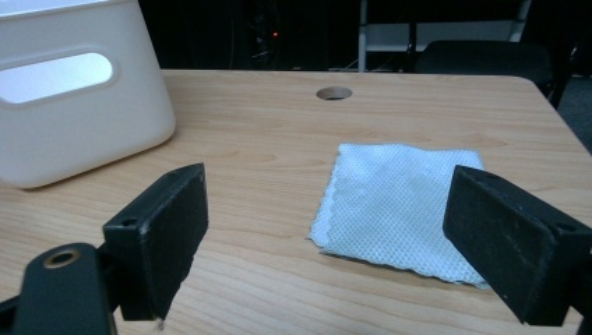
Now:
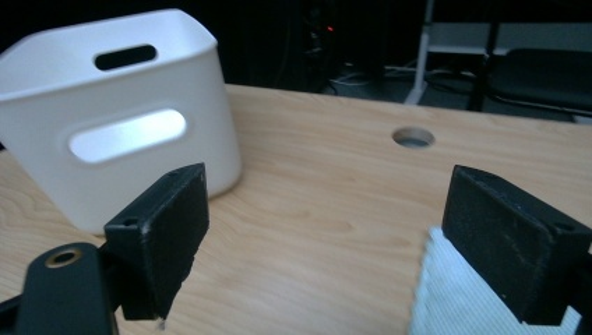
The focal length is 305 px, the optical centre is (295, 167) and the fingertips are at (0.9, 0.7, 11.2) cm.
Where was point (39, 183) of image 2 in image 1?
out of view
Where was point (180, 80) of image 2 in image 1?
[104, 23]
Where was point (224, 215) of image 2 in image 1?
[160, 162]
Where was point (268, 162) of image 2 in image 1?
[203, 121]
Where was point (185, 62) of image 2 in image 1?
[107, 4]
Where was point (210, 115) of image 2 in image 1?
[136, 61]
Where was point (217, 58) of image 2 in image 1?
[141, 8]
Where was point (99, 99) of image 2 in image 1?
[22, 36]
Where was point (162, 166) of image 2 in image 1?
[90, 111]
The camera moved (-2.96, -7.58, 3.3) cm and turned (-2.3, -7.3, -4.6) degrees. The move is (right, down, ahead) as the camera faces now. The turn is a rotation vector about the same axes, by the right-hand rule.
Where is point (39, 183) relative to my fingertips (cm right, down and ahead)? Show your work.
Match in image 1: out of view, so can't triangulate
Estimated depth ≈ 24.2 cm
Right of the camera ≈ -20.6 cm
Down from the camera ≈ 1.3 cm
From the fingertips = (right, down, depth) − fingertips = (-20.6, 1.3, 24.2) − (0.9, 0.7, 11.2) = (-21.5, 0.6, 13.0) cm
Between the fingers? no
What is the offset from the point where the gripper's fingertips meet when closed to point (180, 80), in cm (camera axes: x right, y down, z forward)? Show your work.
Match in image 1: (104, 23)
Lens distortion: small
Without the rotation = (104, 23) rotated by (2.3, 7.3, 4.6) degrees = (163, 5)
Parallax in y = 5 − 80 = -75 px
Pixels from centre = 5 − 167 = -162 px
Depth = (focal length × move down − pixels from centre × move ahead) / parallax = (305 × (-7.58) − (-162) × 3.3) / (-75) = (-2311.9 − (-534.6)) / (-75) = -1777.3 / (-75) = 23.7 cm
Right of the camera = (x − centre x) × depth / focal length = (180 − 295) × 23.7 / 305 = -8.9 cm
Down from the camera = (y − centre y) × depth / focal length = (80 − 167) × 23.7 / 305 = -6.8 cm
From the fingertips = (right, down, depth) − fingertips = (-8.9, -6.8, 23.7) − (0.9, 0.7, 11.2) = (-9.8, -7.5, 12.5) cm
Between the fingers? no
